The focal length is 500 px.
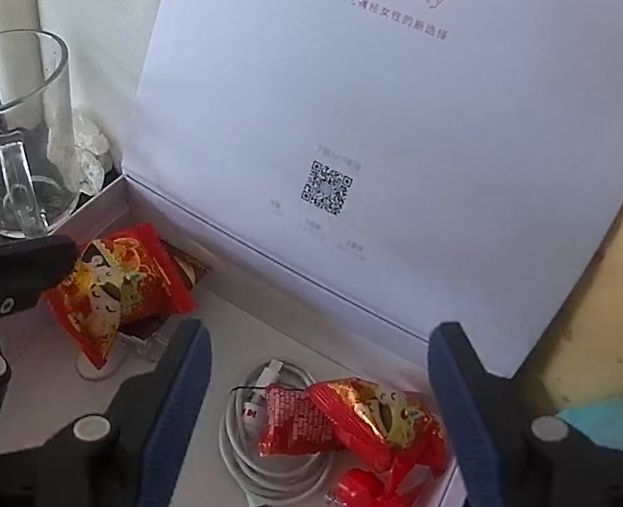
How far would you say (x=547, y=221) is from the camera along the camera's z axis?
7.05 inches

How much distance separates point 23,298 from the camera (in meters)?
0.12

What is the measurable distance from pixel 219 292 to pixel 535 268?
16.8 centimetres

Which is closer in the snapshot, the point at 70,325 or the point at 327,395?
the point at 70,325

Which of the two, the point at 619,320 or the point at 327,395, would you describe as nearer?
the point at 619,320

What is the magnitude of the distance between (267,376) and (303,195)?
0.307 ft

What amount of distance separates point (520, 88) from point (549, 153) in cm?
2.7

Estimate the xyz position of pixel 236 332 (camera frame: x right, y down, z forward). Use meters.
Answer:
(-0.041, 0.044, 0.270)

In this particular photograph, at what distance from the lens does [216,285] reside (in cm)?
27.4

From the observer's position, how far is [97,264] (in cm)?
21.1

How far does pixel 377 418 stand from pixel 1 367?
0.16 meters

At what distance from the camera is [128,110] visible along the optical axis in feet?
0.86

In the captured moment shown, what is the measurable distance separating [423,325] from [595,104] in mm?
119

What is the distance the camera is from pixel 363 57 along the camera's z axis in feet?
0.60

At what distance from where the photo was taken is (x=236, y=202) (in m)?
0.23

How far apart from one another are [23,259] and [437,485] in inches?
7.56

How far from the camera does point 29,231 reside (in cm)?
22.9

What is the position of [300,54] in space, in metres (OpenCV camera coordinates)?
(-0.005, -0.081, 0.194)

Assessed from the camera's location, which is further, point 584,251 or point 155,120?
point 155,120

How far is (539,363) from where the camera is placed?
0.22 meters

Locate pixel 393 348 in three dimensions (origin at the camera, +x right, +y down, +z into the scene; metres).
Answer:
(0.039, 0.046, 0.233)

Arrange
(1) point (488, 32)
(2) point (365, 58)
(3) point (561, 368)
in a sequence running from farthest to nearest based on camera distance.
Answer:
(3) point (561, 368)
(2) point (365, 58)
(1) point (488, 32)

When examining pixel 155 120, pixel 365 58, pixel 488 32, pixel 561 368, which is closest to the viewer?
pixel 488 32
